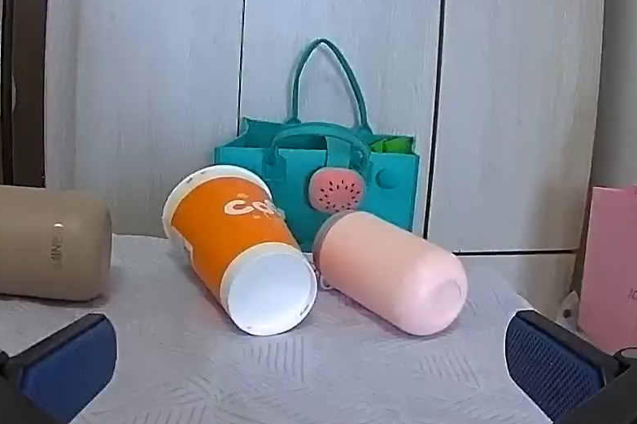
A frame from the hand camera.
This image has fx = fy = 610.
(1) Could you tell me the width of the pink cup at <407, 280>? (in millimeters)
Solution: 57 mm
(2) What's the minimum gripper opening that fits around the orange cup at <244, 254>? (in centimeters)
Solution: 6.8 cm
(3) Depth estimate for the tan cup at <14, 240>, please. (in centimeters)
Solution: 35.4 cm
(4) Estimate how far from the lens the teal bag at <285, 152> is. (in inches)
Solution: 33.5 in
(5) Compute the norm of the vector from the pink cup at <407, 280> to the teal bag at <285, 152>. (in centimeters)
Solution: 49.9 cm
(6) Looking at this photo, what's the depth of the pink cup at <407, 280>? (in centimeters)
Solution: 37.3 cm
